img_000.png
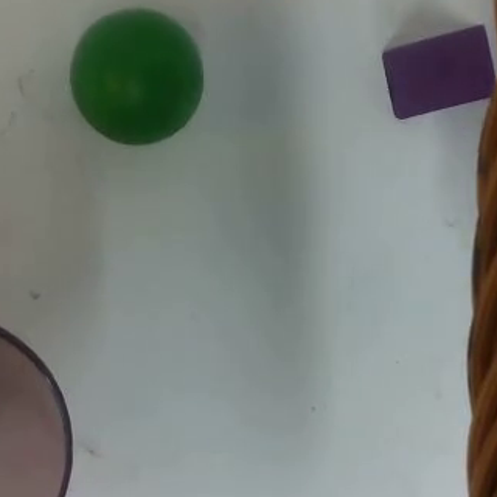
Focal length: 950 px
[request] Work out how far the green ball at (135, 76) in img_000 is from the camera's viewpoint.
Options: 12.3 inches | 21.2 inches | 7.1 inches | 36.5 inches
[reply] 12.3 inches
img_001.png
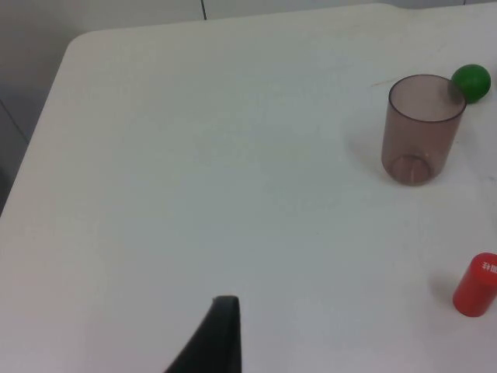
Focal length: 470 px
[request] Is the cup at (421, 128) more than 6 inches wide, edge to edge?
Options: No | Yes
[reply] No
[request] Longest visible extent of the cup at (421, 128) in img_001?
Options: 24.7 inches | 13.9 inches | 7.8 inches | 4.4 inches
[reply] 4.4 inches
